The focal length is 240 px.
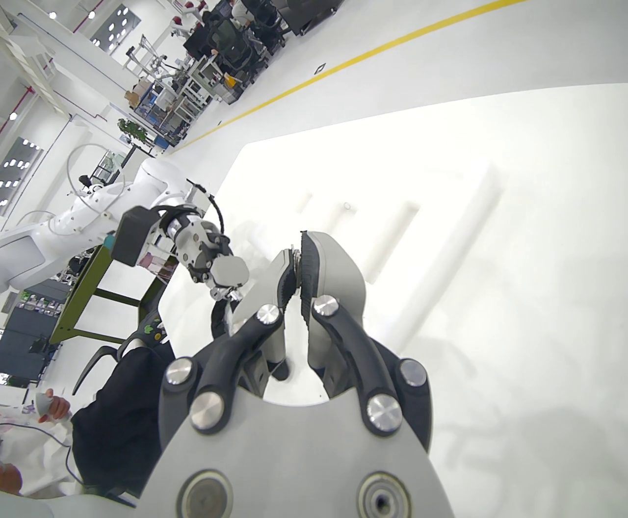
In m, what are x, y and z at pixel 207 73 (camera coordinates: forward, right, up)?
(3.939, -1.702, 3.112)

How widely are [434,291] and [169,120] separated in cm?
648.0

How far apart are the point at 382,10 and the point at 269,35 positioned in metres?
2.44

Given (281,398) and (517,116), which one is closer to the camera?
(517,116)

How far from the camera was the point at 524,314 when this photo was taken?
17.7cm

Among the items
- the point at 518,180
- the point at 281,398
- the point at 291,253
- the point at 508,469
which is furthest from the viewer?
the point at 281,398

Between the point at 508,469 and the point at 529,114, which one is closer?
the point at 508,469

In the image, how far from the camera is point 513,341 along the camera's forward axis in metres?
0.18

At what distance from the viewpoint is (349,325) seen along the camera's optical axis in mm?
79

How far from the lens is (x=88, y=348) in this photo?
3207mm

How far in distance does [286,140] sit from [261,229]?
287 mm

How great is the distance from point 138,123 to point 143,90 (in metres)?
0.73

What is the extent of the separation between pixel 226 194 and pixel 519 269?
67.5 centimetres

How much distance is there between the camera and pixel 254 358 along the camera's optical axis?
7.8 centimetres

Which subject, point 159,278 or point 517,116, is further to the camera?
point 159,278

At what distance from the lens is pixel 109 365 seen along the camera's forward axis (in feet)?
8.19

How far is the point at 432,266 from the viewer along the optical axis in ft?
0.69

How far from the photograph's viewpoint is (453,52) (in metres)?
1.16

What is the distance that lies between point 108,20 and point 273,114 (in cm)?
534.1

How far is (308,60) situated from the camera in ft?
8.12

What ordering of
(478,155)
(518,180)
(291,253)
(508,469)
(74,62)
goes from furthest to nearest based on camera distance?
(74,62), (478,155), (518,180), (508,469), (291,253)

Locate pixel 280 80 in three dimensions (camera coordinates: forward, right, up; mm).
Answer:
(2790, -300, 2096)

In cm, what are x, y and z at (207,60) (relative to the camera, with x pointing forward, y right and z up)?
(373.9, -162.5, 319.7)
